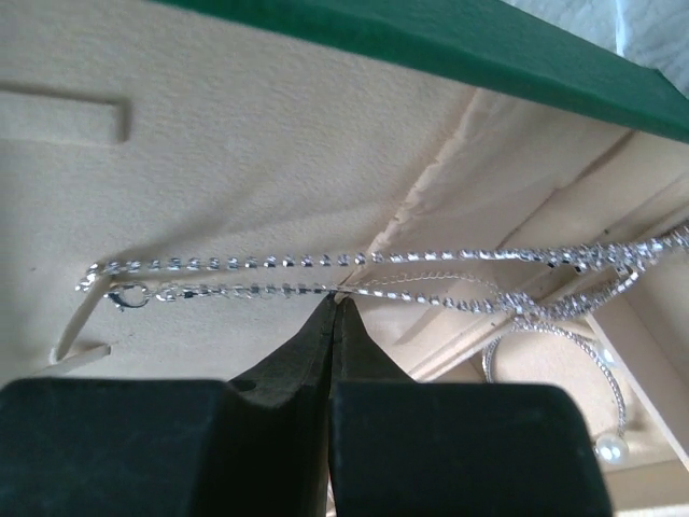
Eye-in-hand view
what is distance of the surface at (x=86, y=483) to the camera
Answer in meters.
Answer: 0.029 m
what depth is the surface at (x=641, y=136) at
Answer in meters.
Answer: 0.106 m
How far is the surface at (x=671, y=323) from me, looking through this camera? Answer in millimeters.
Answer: 161 mm
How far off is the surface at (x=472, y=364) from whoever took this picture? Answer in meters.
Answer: 0.237 m
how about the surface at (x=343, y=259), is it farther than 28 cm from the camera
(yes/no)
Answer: no
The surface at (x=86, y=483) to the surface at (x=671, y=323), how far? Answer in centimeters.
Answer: 19.4 cm
